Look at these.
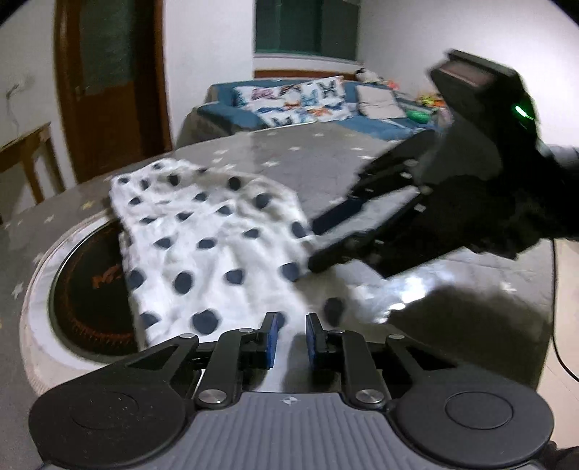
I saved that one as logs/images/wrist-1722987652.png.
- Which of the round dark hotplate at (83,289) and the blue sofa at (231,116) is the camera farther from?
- the blue sofa
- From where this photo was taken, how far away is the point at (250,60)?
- approx. 186.3 cm
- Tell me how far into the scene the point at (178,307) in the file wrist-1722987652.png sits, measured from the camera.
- approx. 20.0 cm
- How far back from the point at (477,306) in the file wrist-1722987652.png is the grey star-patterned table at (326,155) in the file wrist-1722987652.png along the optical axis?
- approx. 27.8 cm
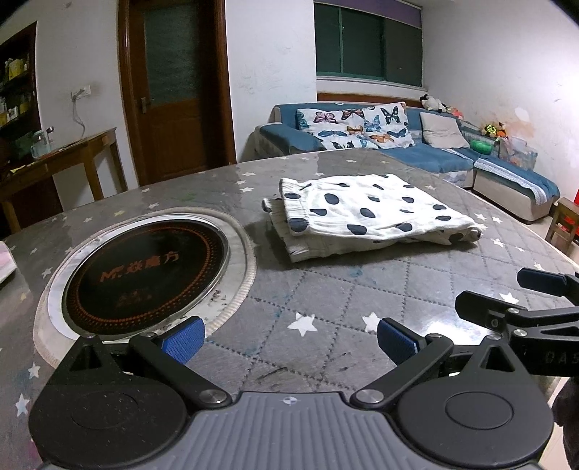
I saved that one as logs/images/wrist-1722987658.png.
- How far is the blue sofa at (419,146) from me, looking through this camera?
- approx. 228.5 cm
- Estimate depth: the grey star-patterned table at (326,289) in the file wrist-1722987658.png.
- approx. 24.9 cm
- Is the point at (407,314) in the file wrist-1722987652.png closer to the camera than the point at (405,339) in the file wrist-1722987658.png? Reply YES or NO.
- NO
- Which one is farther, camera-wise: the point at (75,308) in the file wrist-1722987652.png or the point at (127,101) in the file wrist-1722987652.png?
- the point at (127,101) in the file wrist-1722987652.png
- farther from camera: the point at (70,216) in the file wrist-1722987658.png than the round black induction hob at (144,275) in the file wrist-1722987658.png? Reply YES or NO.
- YES
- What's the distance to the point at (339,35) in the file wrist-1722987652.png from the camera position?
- approx. 270.2 cm
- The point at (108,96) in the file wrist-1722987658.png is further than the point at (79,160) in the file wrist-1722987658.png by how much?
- approx. 39.0 cm
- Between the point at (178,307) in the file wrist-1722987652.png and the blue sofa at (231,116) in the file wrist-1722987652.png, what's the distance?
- approx. 146.5 cm
